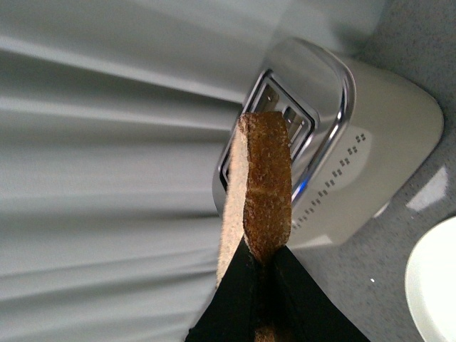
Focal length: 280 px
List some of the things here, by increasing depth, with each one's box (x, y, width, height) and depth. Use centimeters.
- silver toaster: [212, 39, 231, 209], 24.8 cm
- white plate: [405, 217, 51, 125], 32.4 cm

